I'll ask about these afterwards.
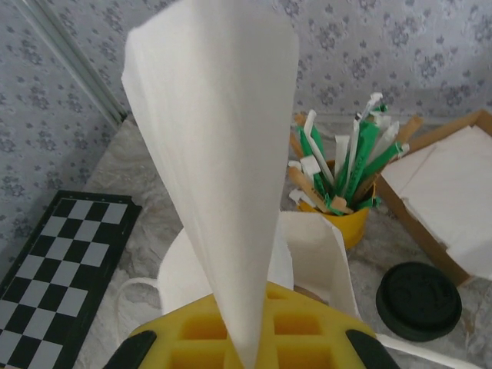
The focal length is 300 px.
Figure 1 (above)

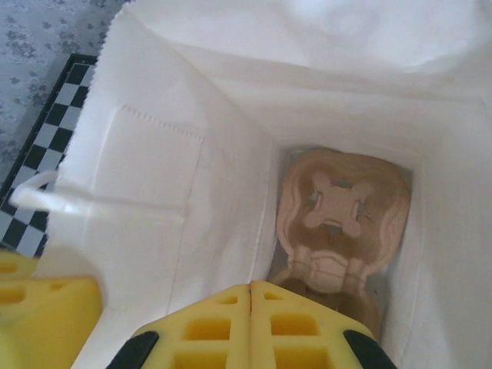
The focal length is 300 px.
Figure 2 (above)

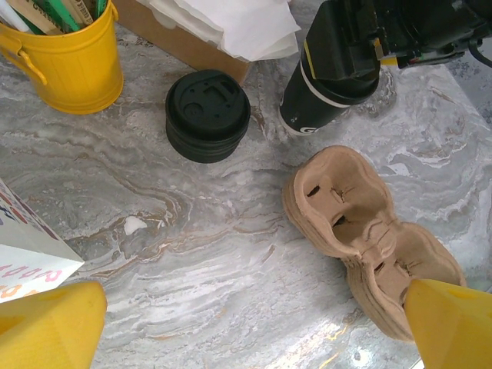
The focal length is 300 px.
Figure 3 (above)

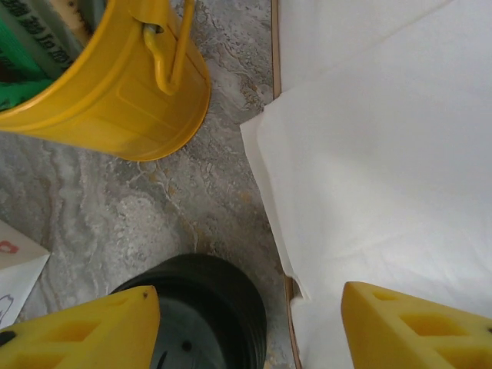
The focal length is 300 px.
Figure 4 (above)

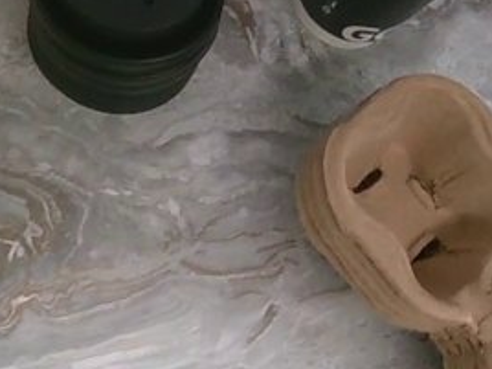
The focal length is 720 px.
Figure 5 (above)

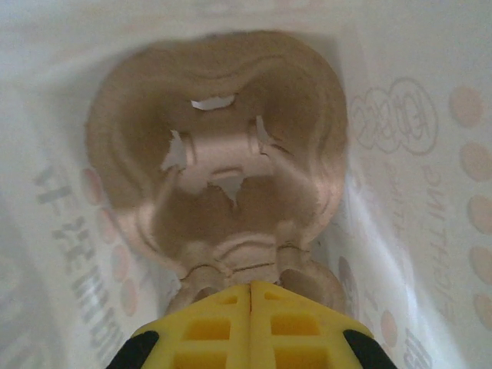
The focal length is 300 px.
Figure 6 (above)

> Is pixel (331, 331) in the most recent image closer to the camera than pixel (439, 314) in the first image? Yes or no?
yes
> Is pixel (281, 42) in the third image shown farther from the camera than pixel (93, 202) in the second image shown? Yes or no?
yes
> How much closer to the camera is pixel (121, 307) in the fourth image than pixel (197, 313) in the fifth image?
10.6 inches
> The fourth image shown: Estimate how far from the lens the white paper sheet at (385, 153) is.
roughly 6.4 inches
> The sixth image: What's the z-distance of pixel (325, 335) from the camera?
roughly 2.4 inches
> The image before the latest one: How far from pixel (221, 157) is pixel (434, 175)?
roughly 4.2 inches
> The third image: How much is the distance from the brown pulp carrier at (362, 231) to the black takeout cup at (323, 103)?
roughly 5.3 inches
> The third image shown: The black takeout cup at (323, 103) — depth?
roughly 11.9 inches
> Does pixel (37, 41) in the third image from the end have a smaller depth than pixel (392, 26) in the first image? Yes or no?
yes
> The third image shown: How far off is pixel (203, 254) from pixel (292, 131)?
roughly 7.5 inches
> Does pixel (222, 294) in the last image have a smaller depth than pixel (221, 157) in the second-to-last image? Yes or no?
yes
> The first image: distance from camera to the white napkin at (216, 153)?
roughly 2.3 inches
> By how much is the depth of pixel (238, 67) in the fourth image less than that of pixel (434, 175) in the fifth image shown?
6.8 inches
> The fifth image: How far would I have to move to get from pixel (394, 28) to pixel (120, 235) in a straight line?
roughly 7.4 inches
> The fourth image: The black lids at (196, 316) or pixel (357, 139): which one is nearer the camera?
the black lids at (196, 316)
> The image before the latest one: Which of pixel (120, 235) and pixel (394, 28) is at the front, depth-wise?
pixel (120, 235)
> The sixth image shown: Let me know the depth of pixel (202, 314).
roughly 2.8 inches
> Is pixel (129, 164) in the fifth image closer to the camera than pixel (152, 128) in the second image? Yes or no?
no
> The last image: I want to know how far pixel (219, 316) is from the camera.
roughly 2.8 inches
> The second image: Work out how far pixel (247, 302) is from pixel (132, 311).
roughly 2.6 inches
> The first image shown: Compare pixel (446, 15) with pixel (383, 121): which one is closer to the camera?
pixel (383, 121)
